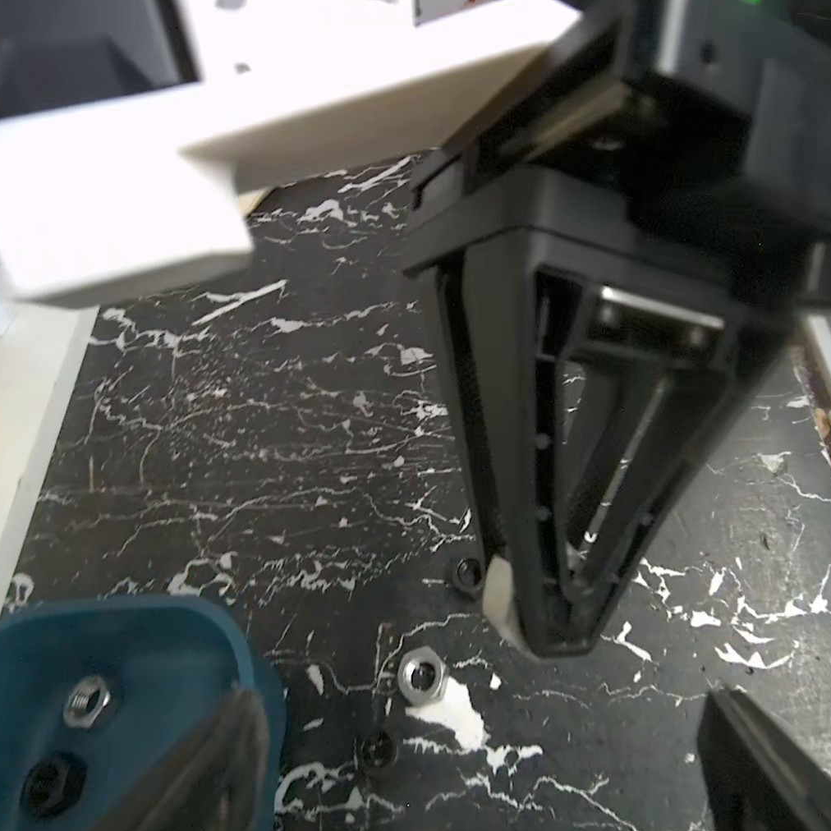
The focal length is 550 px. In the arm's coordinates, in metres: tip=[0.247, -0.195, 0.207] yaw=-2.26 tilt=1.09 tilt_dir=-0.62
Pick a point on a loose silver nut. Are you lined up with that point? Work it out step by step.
Loose silver nut: at (420, 677)
Spot straight below the gripper: (545, 781)
Error right in the picture ≈ -0.062 m
Error up in the picture ≈ 0.044 m
Picture right, in the arm's axes = (cos(yaw), sin(yaw)) = (cos(-2.26), sin(-2.26)) = (-0.636, -0.772)
Picture up, in the arm's axes = (-sin(yaw), cos(yaw)) = (0.772, -0.636)
Move = error right × picture right + error up × picture up = -0.062 × (-0.636, -0.772) + 0.044 × (0.772, -0.636) = (0.073, 0.020) m
Target = tip + move = (0.247, -0.195) + (0.073, 0.020) = (0.320, -0.175) m
Length of the move = √(0.073² + 0.020²) = 0.076 m
Lined up (within 0.02 m)? 0.076 ≥ 0.02, so no
